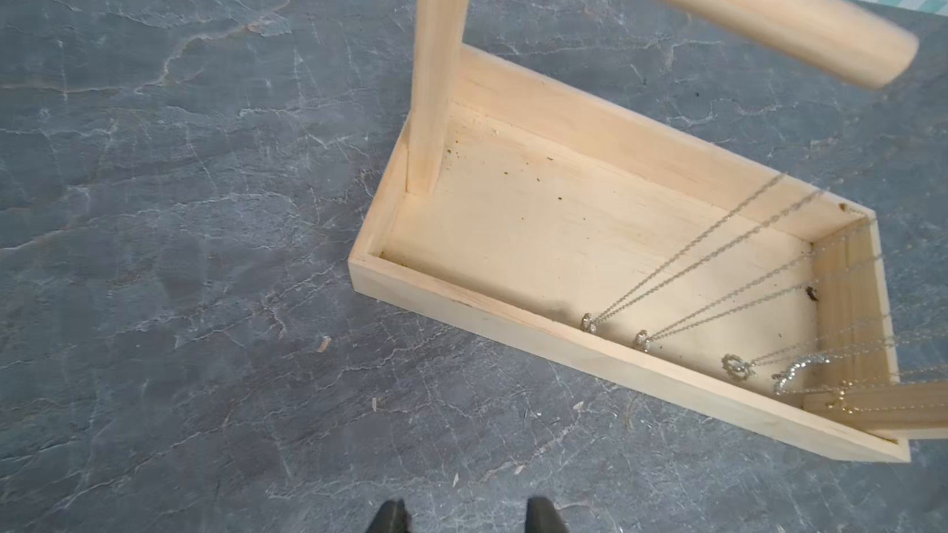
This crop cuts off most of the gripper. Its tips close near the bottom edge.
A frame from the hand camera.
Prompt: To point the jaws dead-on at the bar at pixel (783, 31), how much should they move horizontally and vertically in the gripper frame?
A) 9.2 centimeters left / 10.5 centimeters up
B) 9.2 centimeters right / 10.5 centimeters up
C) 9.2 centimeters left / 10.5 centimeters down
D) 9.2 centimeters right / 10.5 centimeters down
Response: B

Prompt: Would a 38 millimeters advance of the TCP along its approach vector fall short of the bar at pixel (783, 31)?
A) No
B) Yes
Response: B

